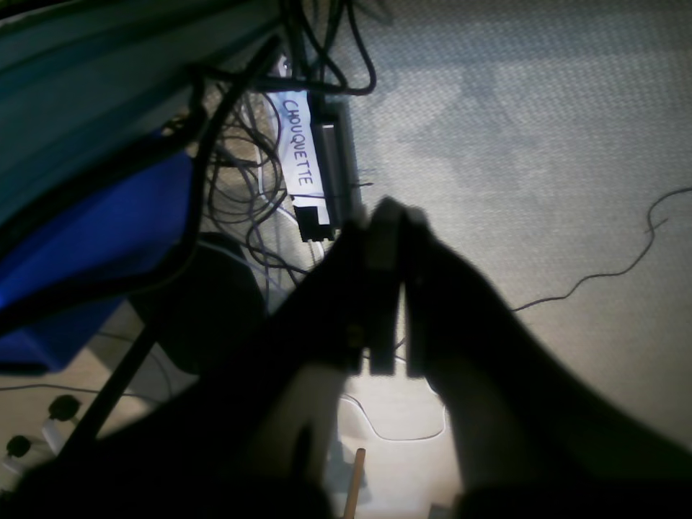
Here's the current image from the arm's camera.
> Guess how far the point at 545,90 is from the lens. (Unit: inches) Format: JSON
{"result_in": 22.4}
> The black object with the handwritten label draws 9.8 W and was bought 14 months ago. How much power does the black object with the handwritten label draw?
9.8 W
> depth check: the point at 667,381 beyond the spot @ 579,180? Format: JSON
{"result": true}
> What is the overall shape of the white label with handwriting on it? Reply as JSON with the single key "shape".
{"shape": "rectangle"}
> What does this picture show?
A dim close-up from a gripper's camera shows dark gripper fingers over a pale surface, with tangled dark wires, a labelled black object and a bright blue item to the left.
